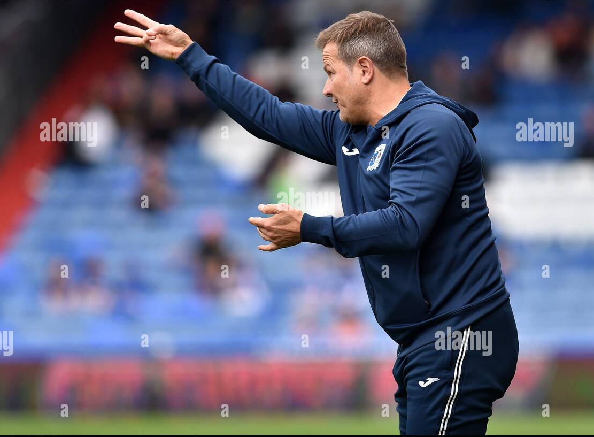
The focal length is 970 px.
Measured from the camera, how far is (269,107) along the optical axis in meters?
4.14

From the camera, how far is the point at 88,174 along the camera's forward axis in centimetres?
1315

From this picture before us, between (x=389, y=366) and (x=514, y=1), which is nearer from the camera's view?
(x=389, y=366)

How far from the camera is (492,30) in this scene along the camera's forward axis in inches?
547

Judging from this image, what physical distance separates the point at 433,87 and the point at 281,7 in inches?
111

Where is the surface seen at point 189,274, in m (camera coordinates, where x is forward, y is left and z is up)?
(12.14, 1.35, -0.70)

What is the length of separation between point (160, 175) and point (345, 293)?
3.16 meters

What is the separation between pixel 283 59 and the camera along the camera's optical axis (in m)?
13.6

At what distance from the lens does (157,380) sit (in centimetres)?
1033

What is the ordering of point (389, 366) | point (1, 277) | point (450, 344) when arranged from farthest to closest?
1. point (1, 277)
2. point (389, 366)
3. point (450, 344)

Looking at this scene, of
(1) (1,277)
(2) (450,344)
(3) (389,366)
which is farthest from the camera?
(1) (1,277)

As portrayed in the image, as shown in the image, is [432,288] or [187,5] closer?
[432,288]

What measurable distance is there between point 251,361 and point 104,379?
1.57 m

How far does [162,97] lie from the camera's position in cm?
1330

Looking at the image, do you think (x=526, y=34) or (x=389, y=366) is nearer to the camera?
(x=389, y=366)

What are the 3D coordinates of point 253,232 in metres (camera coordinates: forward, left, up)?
(12.54, 0.56, -0.18)

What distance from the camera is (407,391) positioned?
11.9 feet

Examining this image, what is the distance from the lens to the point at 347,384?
33.5 feet

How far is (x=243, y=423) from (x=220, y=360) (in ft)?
3.12

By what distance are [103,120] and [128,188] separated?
1001mm

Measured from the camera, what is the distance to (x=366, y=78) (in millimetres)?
3682

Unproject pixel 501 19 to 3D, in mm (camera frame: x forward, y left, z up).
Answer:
(13899, -2928, 2852)

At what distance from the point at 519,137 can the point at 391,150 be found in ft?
31.7
